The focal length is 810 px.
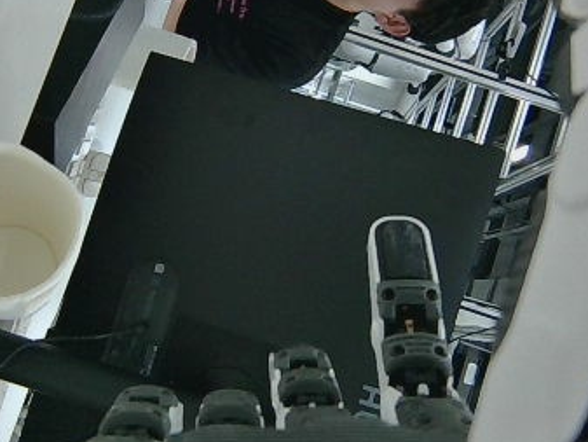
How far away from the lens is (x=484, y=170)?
66.7 cm

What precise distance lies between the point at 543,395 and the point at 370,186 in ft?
1.93

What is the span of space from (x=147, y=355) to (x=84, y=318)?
61 mm

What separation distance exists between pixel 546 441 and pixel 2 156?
302 millimetres

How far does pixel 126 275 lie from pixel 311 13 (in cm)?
87.6

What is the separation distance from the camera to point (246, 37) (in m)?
1.41

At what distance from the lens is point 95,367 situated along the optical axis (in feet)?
1.88

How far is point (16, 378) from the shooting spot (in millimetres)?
560

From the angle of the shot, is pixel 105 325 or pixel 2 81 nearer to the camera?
pixel 2 81

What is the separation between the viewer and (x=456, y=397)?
193mm

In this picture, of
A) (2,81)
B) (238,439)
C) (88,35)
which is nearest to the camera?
(238,439)

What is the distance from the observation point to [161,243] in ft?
2.19

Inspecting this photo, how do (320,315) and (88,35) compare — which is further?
(320,315)

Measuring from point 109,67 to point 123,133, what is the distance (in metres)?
0.06

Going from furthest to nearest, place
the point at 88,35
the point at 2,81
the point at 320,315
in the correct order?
1. the point at 320,315
2. the point at 88,35
3. the point at 2,81

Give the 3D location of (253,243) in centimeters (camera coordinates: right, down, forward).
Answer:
(-3.3, 1.9, 66.5)

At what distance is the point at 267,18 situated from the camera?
140.9cm

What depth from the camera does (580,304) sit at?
80mm

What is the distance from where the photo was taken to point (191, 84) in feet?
2.25

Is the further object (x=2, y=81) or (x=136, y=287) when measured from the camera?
(x=136, y=287)

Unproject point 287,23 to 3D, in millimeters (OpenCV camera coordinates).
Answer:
(-13, -346, 1415)

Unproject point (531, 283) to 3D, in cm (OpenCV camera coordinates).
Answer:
(2.5, 0.7, 8.7)
